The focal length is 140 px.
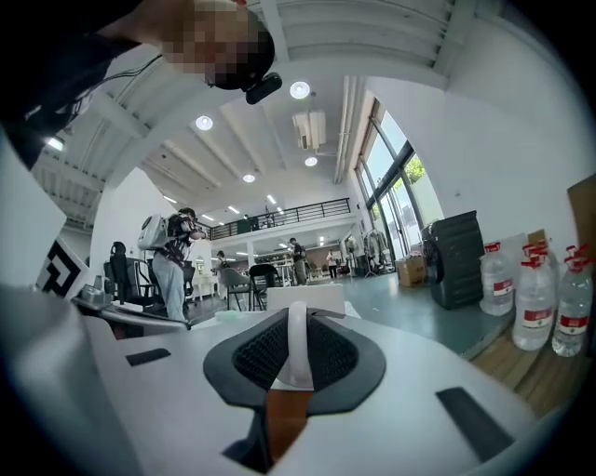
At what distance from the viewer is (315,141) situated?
463.2 cm

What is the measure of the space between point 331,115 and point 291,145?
2.027 metres

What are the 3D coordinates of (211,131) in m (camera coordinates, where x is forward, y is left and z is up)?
(3.886, 3.166, 3.981)

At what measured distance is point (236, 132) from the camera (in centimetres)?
406.5

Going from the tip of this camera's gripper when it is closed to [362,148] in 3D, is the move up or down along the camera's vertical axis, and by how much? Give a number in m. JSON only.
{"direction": "up", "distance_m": 3.410}

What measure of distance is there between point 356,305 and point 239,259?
587.1cm

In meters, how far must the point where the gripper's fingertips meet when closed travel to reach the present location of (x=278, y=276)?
2.024

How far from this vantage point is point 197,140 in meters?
4.026

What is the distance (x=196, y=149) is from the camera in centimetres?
434.3

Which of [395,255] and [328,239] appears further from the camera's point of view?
[328,239]

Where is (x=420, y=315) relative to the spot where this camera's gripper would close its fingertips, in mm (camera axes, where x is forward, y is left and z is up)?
(863, -1148, -656)

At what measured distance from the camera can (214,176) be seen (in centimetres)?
601.1

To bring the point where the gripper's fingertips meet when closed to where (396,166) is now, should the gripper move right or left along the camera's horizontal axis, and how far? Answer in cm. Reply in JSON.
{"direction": "right", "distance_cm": 236.3}

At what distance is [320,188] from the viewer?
21.516ft

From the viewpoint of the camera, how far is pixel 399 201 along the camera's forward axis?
314.3cm

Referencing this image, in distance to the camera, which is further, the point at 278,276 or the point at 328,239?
the point at 328,239

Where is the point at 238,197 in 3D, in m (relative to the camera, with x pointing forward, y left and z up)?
(6.685, 3.040, 2.175)

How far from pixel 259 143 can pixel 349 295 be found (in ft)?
19.900

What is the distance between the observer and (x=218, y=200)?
675.8 centimetres

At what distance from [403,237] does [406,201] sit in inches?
37.13

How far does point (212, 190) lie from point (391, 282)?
28.766 feet

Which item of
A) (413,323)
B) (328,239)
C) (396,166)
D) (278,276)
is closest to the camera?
(413,323)

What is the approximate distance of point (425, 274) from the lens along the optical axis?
5.875 feet

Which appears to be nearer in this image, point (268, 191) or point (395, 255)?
point (395, 255)

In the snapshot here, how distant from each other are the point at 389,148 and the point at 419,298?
348.7 cm

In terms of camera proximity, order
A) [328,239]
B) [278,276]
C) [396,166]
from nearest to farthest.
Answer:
[278,276], [396,166], [328,239]

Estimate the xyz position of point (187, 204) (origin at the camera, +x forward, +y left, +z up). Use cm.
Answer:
(689.9, 653.3, 207.4)
